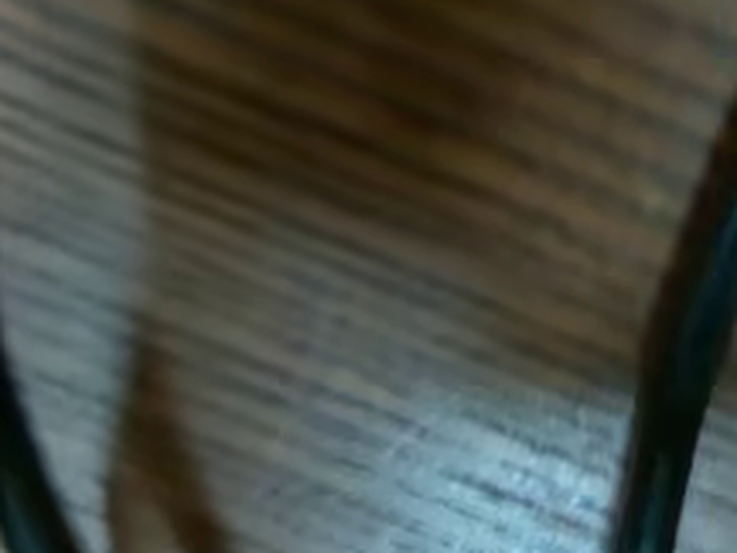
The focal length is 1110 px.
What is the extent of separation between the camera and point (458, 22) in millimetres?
81

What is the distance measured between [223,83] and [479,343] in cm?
2.9

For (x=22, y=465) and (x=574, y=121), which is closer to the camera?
(x=574, y=121)

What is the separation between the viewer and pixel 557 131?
83 millimetres

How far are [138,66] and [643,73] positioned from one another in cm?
3.8

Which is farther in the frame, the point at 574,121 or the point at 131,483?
the point at 131,483

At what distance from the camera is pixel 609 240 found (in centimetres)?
8.6

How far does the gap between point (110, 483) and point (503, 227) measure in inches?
1.72

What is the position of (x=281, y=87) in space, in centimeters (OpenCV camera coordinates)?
(-0.6, -1.4, 8.5)

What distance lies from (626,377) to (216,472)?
0.04m

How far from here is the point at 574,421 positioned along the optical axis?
93mm

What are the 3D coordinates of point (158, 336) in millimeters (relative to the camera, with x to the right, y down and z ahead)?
(-17, 5, 96)

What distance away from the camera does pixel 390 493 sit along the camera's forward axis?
0.10m

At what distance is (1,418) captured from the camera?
10.1cm

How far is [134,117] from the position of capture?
0.290 feet

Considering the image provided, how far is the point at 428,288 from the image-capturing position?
0.09m

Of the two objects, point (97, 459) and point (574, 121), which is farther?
point (97, 459)

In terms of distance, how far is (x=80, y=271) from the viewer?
3.74 inches

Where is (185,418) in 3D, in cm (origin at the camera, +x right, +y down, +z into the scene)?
(-1.5, 1.2, 9.9)

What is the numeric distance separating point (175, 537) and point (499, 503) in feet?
0.10
